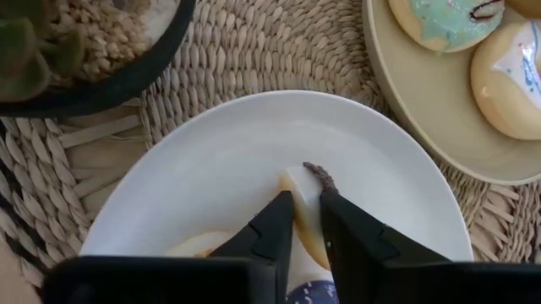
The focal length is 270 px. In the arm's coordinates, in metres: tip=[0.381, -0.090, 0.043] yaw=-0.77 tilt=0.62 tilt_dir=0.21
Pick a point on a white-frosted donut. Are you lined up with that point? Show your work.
White-frosted donut: at (505, 83)
Where the gripper would land if lowered straight down: (298, 202)
Gap right in the picture ≈ 0.150 m
Gap up in the picture ≈ 0.074 m
Picture right, in the arm's axes = (cos(yaw), sin(yaw)) = (cos(-0.77), sin(-0.77)) = (0.718, -0.696)
Picture up, in the arm's axes = (-sin(yaw), cos(yaw)) = (0.696, 0.718)
Move = gap right × picture right + gap up × picture up = 0.150 × (0.718, -0.696) + 0.074 × (0.696, 0.718) = (0.159, -0.051) m
Target = tip + move = (0.381, -0.090) + (0.159, -0.051) = (0.540, -0.141) m
Distance to move = √(0.159² + (-0.051)²) = 0.167 m
Lined up (within 0.02 m)? 0.167 ≥ 0.02, so no
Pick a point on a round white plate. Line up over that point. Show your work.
Round white plate: at (194, 190)
Where the gripper would land if lowered straight down: (298, 202)
Gap right in the picture ≈ -0.037 m
Gap up in the picture ≈ 0.005 m
Picture right, in the arm's axes = (cos(yaw), sin(yaw)) = (cos(-0.77), sin(-0.77)) = (0.718, -0.696)
Picture up, in the arm's axes = (-sin(yaw), cos(yaw)) = (0.696, 0.718)
Move = gap right × picture right + gap up × picture up = -0.037 × (0.718, -0.696) + 0.005 × (0.696, 0.718) = (-0.023, 0.029) m
Target = tip + move = (0.381, -0.090) + (-0.023, 0.029) = (0.358, -0.061) m
Distance to move = √((-0.023)² + 0.029²) = 0.037 m
Lined up already (within 0.02 m)? 0.037 ≥ 0.02, so no
